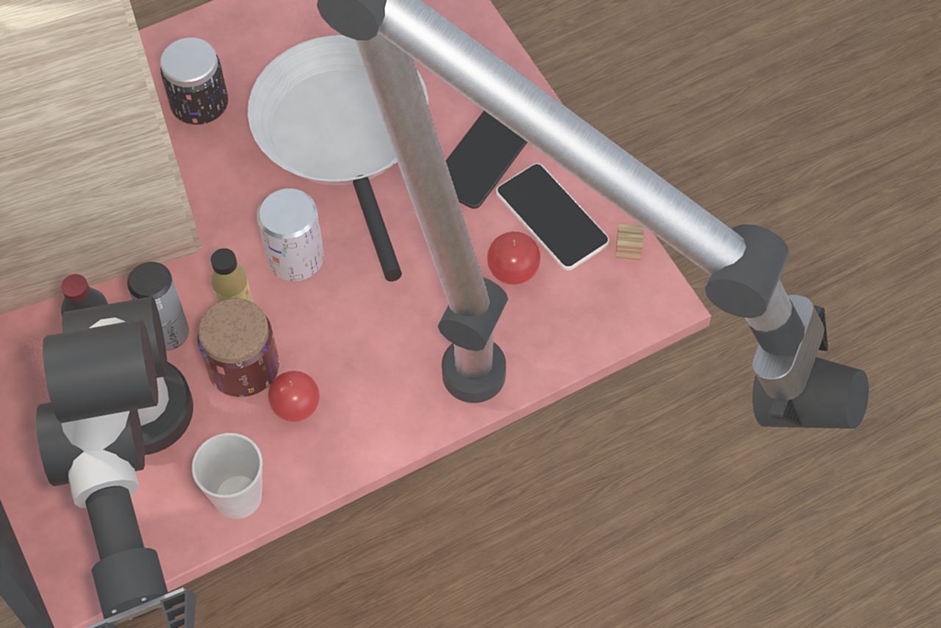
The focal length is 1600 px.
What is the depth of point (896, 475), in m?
2.924
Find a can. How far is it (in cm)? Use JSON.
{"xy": [290, 234], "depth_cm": 195.1}
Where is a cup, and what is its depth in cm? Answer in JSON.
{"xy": [230, 473], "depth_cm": 190.2}
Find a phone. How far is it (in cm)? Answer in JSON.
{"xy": [552, 216], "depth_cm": 208.0}
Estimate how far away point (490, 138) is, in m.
2.142
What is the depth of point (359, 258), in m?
2.061
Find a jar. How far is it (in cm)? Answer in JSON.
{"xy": [193, 81], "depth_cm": 208.4}
